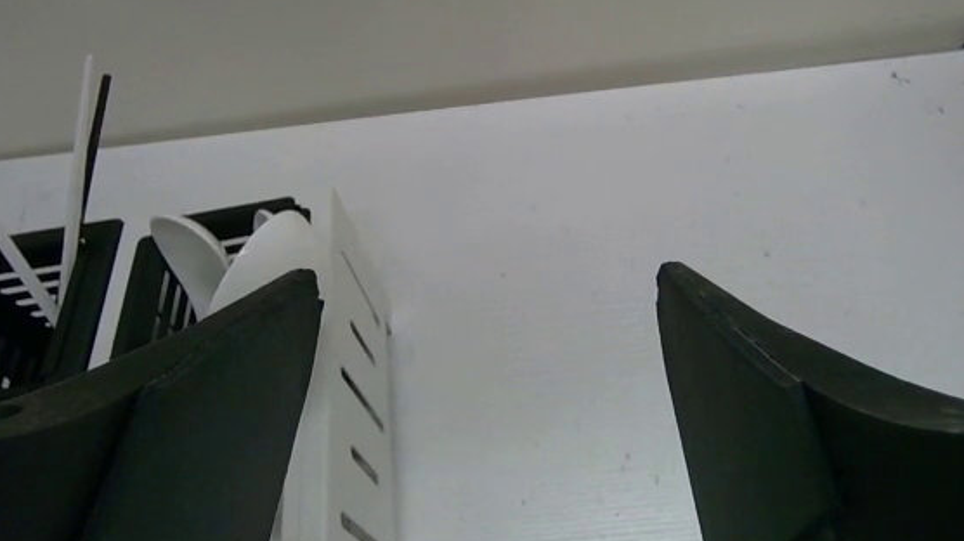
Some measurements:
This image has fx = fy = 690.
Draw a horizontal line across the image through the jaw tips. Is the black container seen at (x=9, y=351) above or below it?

The black container seen at (x=9, y=351) appears below the jaw tips in the image.

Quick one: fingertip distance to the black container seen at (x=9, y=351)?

0.36 m.

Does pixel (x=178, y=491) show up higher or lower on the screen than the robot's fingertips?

In the shot, pixel (x=178, y=491) appears lower than the robot's fingertips.

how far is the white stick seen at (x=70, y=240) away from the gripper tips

0.27 m away.

